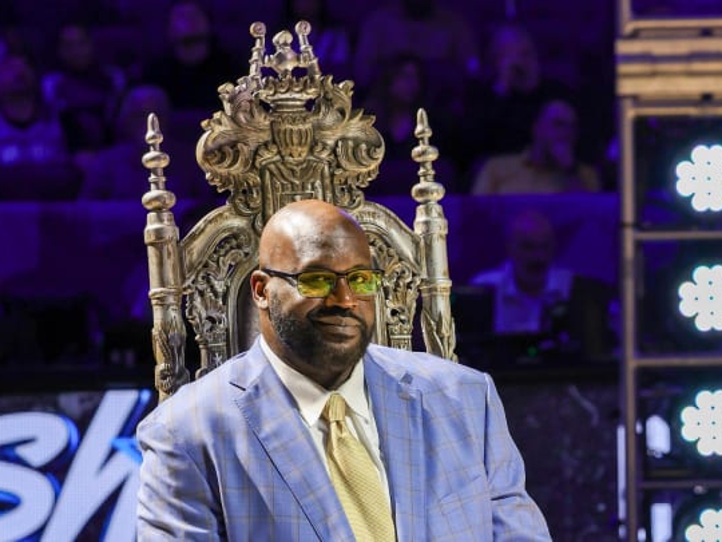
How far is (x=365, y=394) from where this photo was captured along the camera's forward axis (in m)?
5.96

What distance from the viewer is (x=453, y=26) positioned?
15.0 metres

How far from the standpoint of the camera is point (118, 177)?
13.4 meters

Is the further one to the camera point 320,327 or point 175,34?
point 175,34

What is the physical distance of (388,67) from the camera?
13.8 metres

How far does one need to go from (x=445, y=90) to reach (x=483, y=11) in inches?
55.6

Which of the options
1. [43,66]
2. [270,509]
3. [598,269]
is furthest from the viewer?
[43,66]

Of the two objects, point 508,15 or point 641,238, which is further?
point 508,15

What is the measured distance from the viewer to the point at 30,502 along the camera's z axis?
9.68m

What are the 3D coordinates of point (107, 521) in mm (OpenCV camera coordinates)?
(-760, 750, 9673)

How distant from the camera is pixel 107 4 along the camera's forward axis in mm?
15783

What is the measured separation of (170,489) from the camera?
5.52 m

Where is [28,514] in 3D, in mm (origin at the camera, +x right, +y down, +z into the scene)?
(-997, 730, 9674)

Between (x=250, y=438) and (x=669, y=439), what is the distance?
426cm

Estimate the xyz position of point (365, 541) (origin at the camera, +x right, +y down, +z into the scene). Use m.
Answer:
(0.01, 0.47, 5.65)

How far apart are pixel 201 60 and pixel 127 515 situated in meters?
4.83

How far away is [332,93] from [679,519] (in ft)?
9.95

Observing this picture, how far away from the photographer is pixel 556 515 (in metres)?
10.1

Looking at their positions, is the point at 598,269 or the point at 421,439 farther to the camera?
the point at 598,269

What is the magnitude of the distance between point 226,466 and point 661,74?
398cm

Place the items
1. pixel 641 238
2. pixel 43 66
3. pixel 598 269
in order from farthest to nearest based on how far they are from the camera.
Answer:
pixel 43 66, pixel 598 269, pixel 641 238

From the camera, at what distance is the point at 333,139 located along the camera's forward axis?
7035mm

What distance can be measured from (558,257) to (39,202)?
7.00 ft
